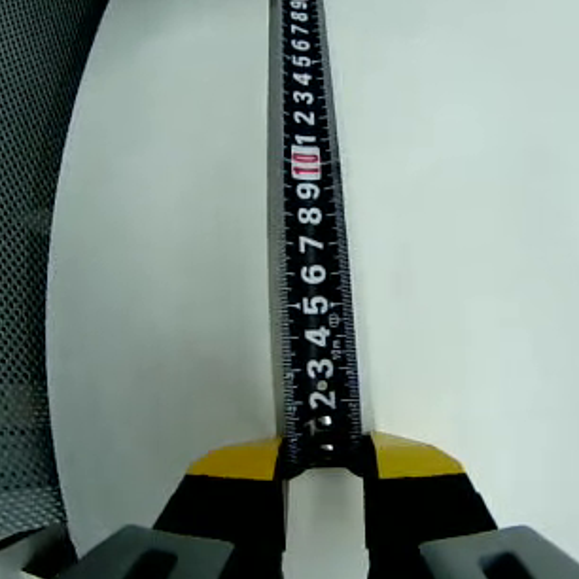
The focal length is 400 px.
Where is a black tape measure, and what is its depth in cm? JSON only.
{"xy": [318, 356], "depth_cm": 12.1}
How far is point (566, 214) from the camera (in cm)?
14.1
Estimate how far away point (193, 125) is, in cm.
16.0
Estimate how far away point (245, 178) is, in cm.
15.2
